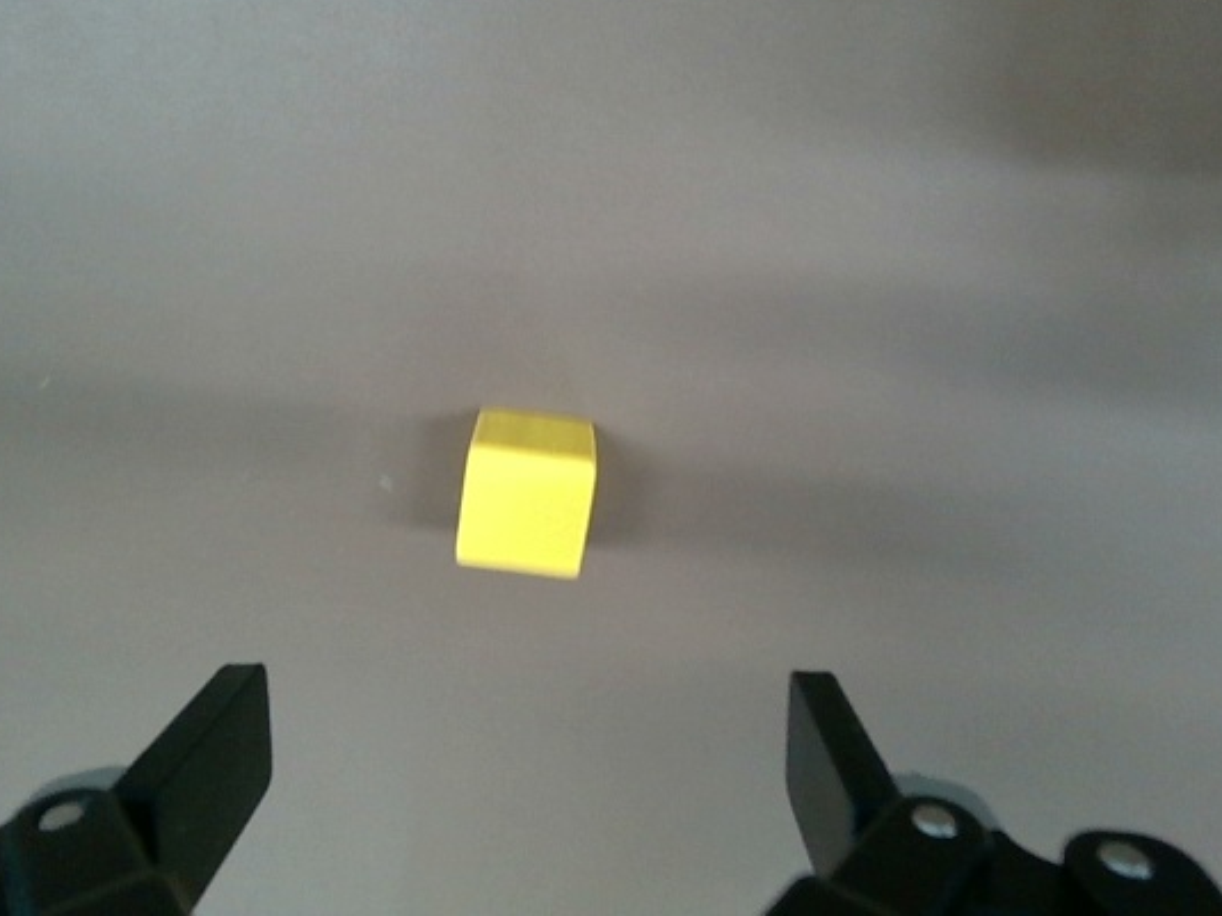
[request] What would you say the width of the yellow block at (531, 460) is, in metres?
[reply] 0.049 metres
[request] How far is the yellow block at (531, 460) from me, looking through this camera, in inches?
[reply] 13.2 inches
